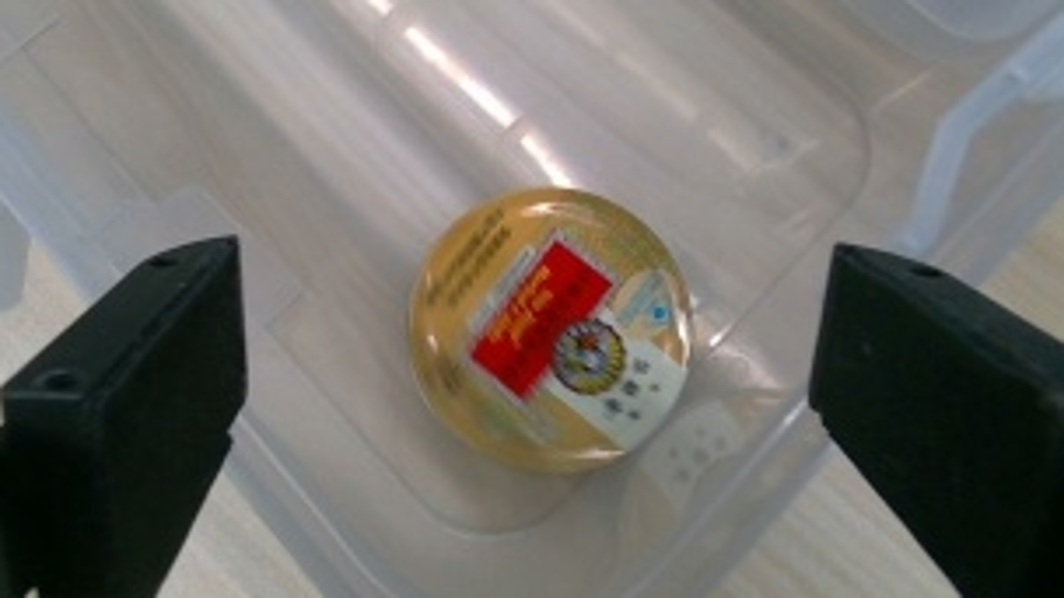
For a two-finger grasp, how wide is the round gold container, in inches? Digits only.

2.6

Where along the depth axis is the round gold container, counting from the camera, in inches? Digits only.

7.3

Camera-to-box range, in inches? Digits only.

9.5

